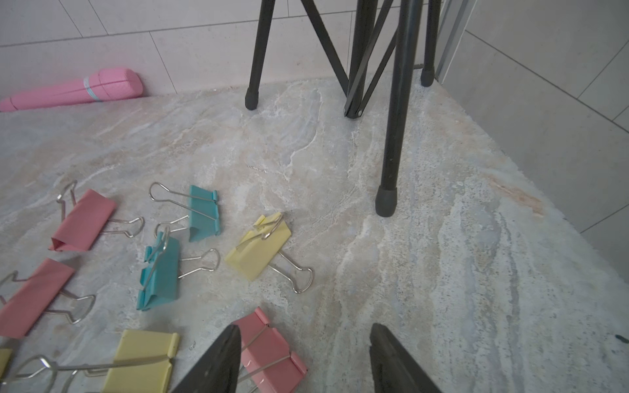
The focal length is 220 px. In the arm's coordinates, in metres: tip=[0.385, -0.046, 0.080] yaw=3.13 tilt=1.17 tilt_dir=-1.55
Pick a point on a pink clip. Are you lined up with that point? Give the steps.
Pink clip: at (272, 351)
Spot straight below the gripper: (312, 361)
Error right in the picture ≈ -0.025 m
Error up in the picture ≈ 0.004 m
Picture right, in the arm's axes = (cos(yaw), sin(yaw)) = (cos(3.13), sin(3.13)) = (-1.000, 0.012)
Picture up, in the arm's axes = (-sin(yaw), cos(yaw)) = (-0.012, -1.000)
Move = error right × picture right + error up × picture up = -0.025 × (-1.000, 0.012) + 0.004 × (-0.012, -1.000) = (0.025, -0.004) m
Target = tip + move = (0.385, -0.046) + (0.025, -0.004) = (0.410, -0.050) m
Length of the move = √(0.025² + (-0.004)²) = 0.025 m
Lined up (within 0.02 m)? 0.025 ≥ 0.02, so no
